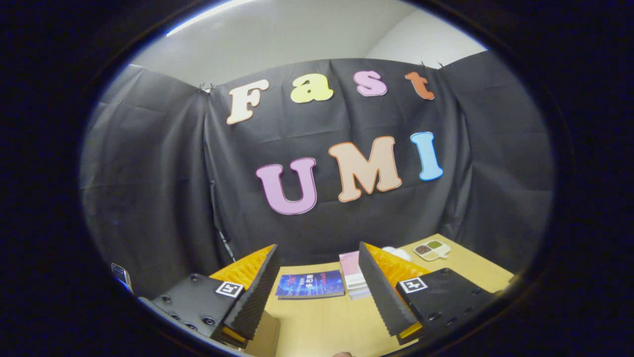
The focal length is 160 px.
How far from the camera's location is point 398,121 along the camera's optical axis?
792 millimetres

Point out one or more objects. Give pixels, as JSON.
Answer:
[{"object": "bench", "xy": [327, 322]}]

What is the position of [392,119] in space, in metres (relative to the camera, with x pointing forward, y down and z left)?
(0.793, -0.423, -0.406)

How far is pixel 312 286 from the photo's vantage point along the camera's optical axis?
19.63 inches

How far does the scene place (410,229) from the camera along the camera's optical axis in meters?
0.80

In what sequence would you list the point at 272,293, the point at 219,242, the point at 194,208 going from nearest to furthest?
the point at 272,293 < the point at 194,208 < the point at 219,242

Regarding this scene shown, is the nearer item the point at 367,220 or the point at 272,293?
the point at 272,293

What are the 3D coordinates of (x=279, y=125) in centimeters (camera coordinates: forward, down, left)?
(81.8, -37.4, 22.5)

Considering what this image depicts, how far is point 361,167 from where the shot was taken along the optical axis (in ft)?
2.65

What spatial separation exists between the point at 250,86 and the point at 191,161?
26.06 inches

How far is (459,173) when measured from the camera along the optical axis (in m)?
0.75

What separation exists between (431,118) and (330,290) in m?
1.18

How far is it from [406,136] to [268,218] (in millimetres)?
929

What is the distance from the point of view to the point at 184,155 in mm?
623

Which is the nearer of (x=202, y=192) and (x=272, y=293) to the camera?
(x=272, y=293)

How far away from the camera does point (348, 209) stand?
81.9 centimetres

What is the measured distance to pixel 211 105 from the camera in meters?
0.80

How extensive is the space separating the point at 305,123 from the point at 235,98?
1.817 ft
